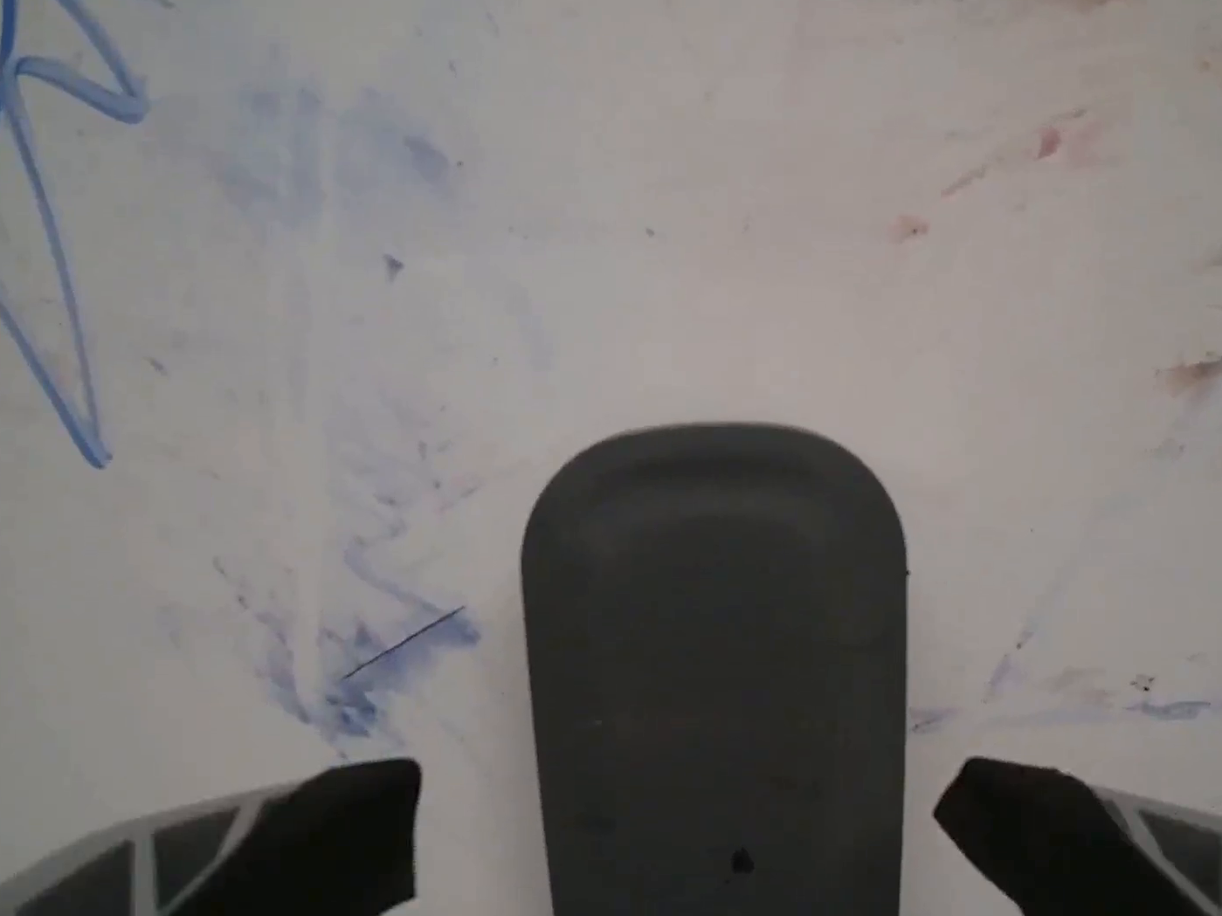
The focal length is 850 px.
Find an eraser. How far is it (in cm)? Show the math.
Location: (711, 763)
Endpoints: (538, 771), (904, 757)
Size in pixels = sqrt((904 - 538)^2 + (771 - 757)^2) = 366 px
Actual size ≈ 5.9 cm
Distance = focal length * actual size / size in pixels = 850 * 5.9 / 366 = 13.7 cm
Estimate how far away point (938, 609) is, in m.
0.150
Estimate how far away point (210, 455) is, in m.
0.148
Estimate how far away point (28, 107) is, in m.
0.133
